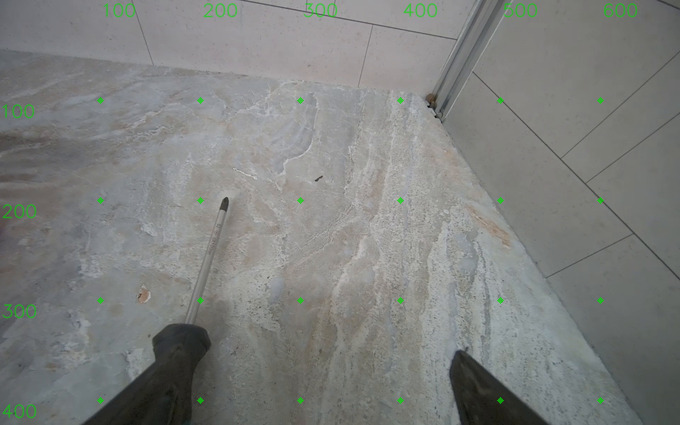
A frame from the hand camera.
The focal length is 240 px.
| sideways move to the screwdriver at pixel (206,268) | 0.090 m to the left |
